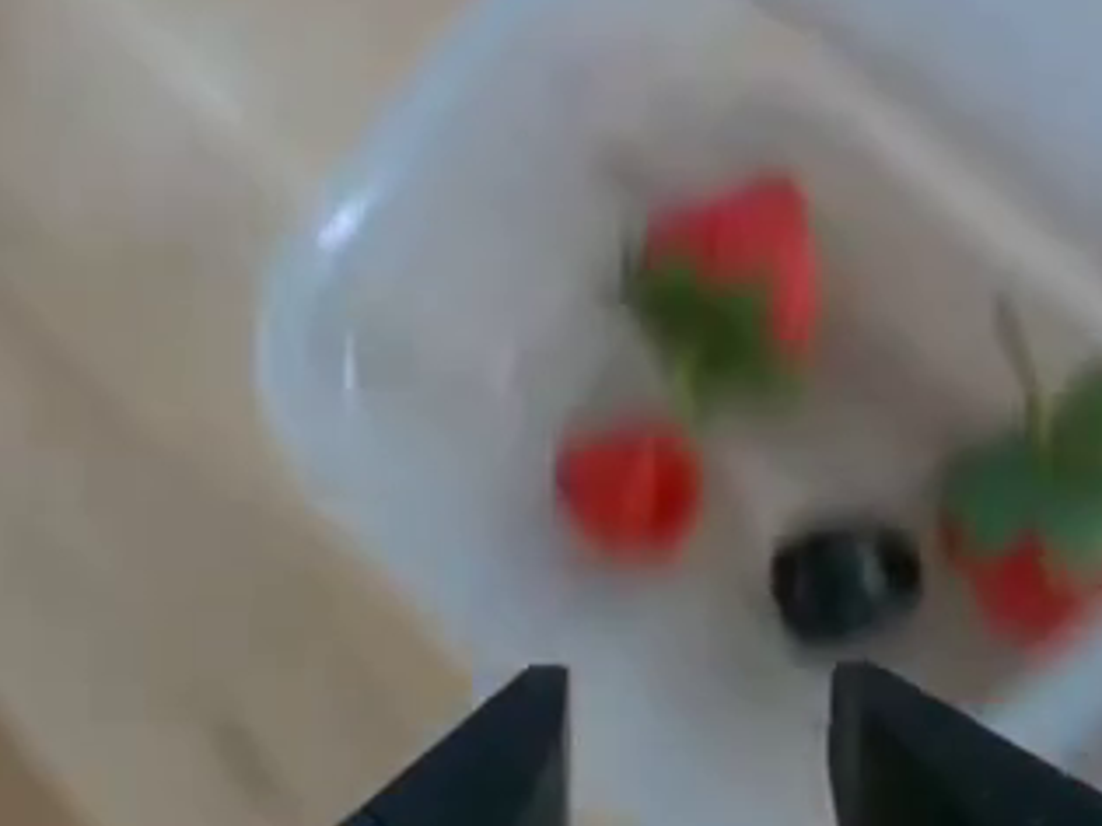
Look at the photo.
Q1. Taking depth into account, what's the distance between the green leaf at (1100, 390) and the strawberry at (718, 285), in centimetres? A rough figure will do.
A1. 7 cm

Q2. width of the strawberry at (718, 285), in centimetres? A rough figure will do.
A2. 3 cm

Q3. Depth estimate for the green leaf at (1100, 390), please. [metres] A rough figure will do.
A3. 0.19 m

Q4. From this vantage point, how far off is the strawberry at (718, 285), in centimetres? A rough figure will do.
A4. 21 cm

